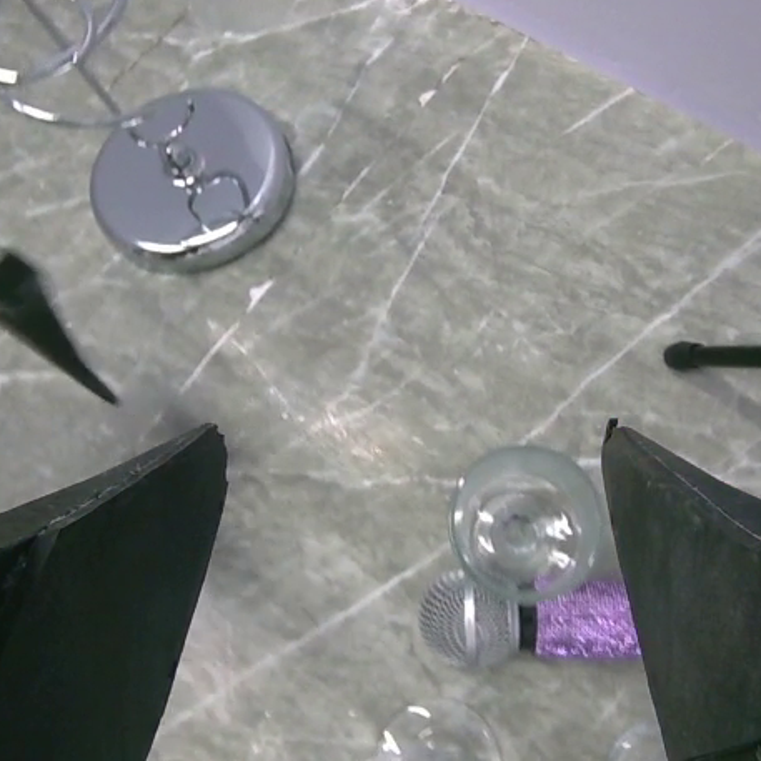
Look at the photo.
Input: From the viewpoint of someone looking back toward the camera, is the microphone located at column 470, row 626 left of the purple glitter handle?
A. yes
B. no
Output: B. no
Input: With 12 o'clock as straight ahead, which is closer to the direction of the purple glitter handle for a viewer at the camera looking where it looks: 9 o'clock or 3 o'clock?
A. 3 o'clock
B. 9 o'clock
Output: A. 3 o'clock
